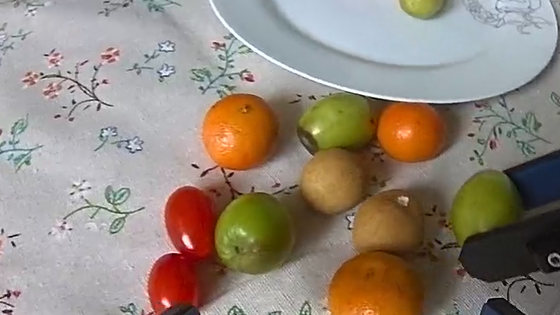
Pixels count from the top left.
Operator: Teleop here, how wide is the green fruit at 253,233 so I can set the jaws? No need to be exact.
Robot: About 0.03 m across.
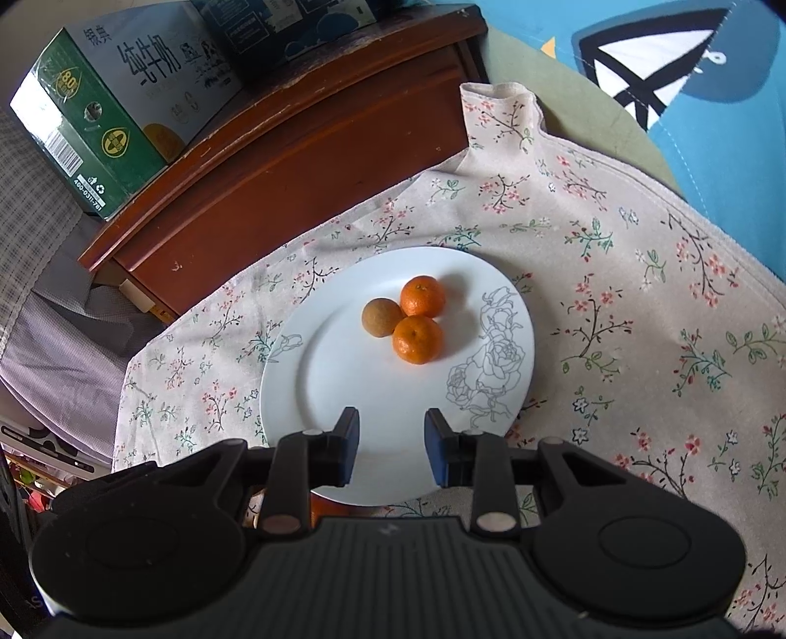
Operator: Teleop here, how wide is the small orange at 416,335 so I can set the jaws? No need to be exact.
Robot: About 0.03 m across.
